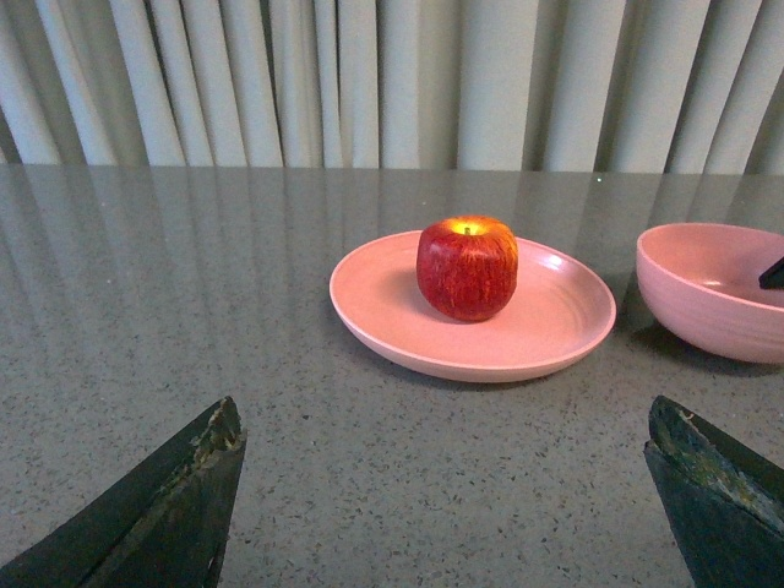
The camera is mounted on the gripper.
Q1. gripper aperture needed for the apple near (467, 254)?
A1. Close to 0.066m.

